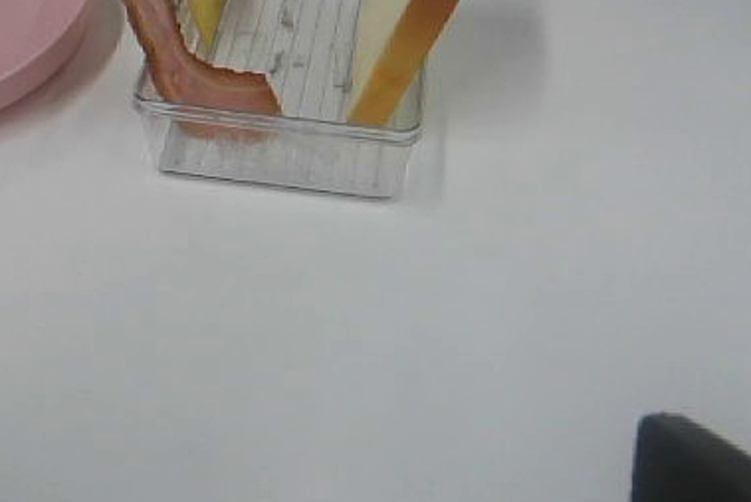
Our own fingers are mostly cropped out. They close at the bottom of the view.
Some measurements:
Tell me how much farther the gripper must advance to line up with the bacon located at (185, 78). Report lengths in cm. 36.2 centimeters
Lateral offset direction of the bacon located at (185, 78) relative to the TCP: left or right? Left
